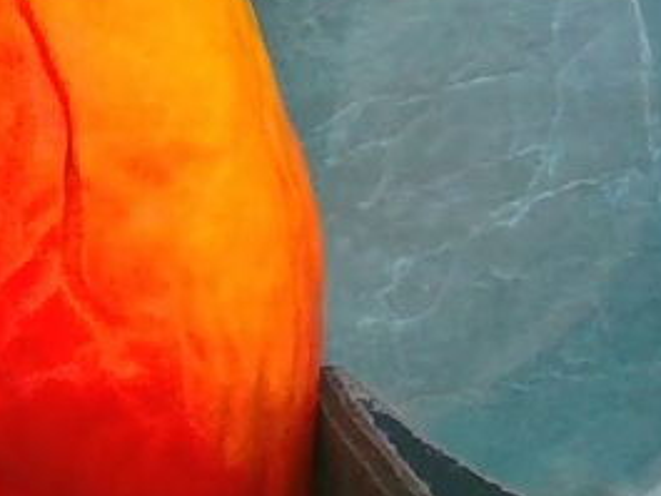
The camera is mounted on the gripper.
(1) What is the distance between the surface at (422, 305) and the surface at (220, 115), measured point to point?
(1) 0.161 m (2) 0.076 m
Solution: 2
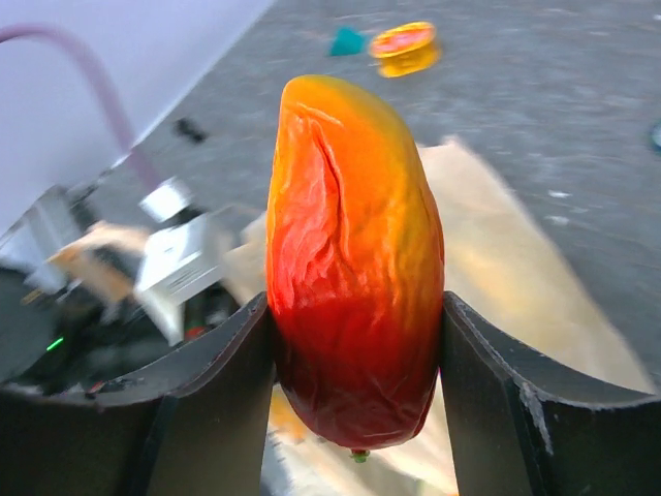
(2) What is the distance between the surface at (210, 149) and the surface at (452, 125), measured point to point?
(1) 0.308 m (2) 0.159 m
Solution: 1
